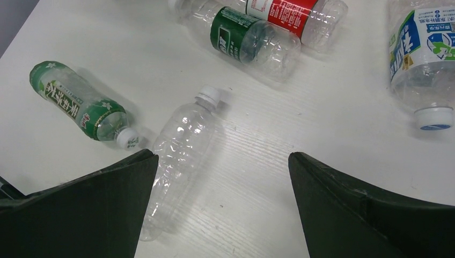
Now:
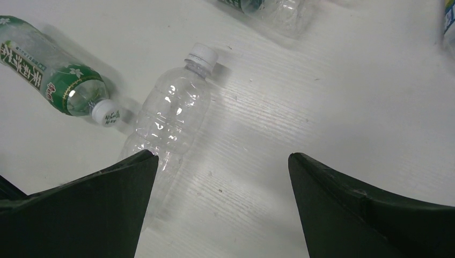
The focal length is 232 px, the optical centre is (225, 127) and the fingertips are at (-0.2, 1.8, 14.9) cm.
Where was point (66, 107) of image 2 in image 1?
[96, 133]
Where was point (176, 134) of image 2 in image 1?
[185, 157]
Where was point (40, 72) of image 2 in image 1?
[78, 105]
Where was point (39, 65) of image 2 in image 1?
[78, 99]
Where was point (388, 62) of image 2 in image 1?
[353, 102]
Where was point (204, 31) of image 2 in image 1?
[210, 75]
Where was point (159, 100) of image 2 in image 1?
[174, 128]
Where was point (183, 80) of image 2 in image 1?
[194, 112]
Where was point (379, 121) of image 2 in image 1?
[350, 147]
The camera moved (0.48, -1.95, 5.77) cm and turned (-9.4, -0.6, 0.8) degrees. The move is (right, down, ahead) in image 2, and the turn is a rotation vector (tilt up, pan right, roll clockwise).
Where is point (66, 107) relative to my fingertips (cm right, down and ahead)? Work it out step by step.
In image 1: (96, 133)
Lens distortion: small
Without the rotation = (96, 133) rotated by (9.4, 0.6, -0.8) degrees = (98, 97)
Shift in x = 98 - 66 = 32 px
Pixels from centre = 98 - 225 = -127 px
Depth = (focal length * move right - pixels from centre * move ahead) / shift = (232 * 0.48 - (-127) * 5.77) / 32 = (111.36 - (-732.79)) / 32 = 844.15 / 32 = 26.4 cm
Right of the camera ~ -18.3 cm
Down from the camera ~ -2.3 cm
Offset = (right, down, depth) - fingertips = (-18.3, -2.3, 26.4) - (-0.2, 1.8, 14.9) = (-18.1, -4.1, 11.5) cm
Is that point where the fingertips would close? no
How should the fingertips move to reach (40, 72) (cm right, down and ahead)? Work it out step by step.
In image 1: (78, 105)
Lens distortion: small
Without the rotation = (78, 105) rotated by (9.4, 0.6, -0.8) degrees = (77, 68)
Shift in x = 77 - 40 = 37 px
Pixels from centre = 77 - 225 = -148 px
Depth = (focal length * move right - pixels from centre * move ahead) / shift = (232 * 0.48 - (-148) * 5.77) / 37 = (111.36 - (-853.96)) / 37 = 965.32 / 37 = 26.1 cm
Right of the camera ~ -21.1 cm
Down from the camera ~ -6.3 cm
Offset = (right, down, depth) - fingertips = (-21.1, -6.3, 26.1) - (-0.2, 1.8, 14.9) = (-20.9, -8.1, 11.2) cm
Is that point where the fingertips would close? no
